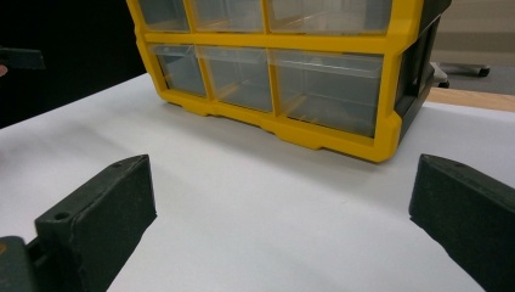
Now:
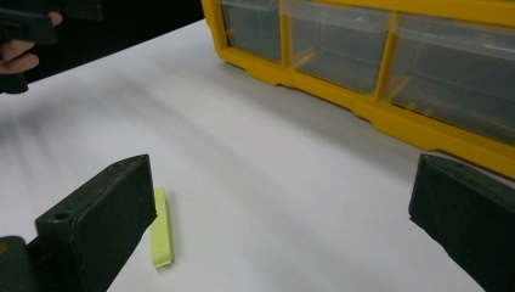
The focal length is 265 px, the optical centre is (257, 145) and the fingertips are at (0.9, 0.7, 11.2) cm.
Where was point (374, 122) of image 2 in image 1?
[277, 133]
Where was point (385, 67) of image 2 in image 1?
[274, 89]
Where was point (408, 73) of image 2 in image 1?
[303, 94]
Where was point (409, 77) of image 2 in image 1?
[304, 97]
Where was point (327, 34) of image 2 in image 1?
[245, 71]
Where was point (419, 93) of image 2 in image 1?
[310, 107]
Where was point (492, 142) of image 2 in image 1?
[356, 136]
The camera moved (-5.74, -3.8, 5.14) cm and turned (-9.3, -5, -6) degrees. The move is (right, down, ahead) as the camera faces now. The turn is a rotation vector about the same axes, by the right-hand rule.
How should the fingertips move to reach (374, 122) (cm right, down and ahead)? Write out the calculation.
In image 1: (277, 133)
Lens distortion: small
Without the rotation = (277, 133) rotated by (9.3, 5, 6) degrees = (305, 92)
Shift in x = 305 - 374 = -69 px
Pixels from centre = 305 - 257 = 48 px
Depth = (focal length * move right - pixels from centre * move ahead) / shift = (265 * (-5.74) - 48 * 5.14) / (-69) = (-1521.1 - 246.72) / (-69) = -1767.82 / (-69) = 25.6 cm
Right of the camera ~ 11.5 cm
Down from the camera ~ -2.3 cm
Offset = (right, down, depth) - fingertips = (11.5, -2.3, 25.6) - (0.9, 0.7, 11.2) = (10.6, -3.0, 14.4) cm
Between the fingers? no
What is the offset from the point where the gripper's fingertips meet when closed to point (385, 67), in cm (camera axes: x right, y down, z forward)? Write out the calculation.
In image 1: (274, 89)
Lens distortion: small
Without the rotation = (274, 89) rotated by (9.3, 5, 6) degrees = (307, 45)
Shift in x = 307 - 385 = -78 px
Pixels from centre = 307 - 257 = 50 px
Depth = (focal length * move right - pixels from centre * move ahead) / shift = (265 * (-5.74) - 50 * 5.14) / (-78) = (-1521.1 - 257) / (-78) = -1778.1 / (-78) = 22.8 cm
Right of the camera ~ 11.2 cm
Down from the camera ~ -6.8 cm
Offset = (right, down, depth) - fingertips = (11.2, -6.8, 22.8) - (0.9, 0.7, 11.2) = (10.3, -7.5, 11.6) cm
Between the fingers? no
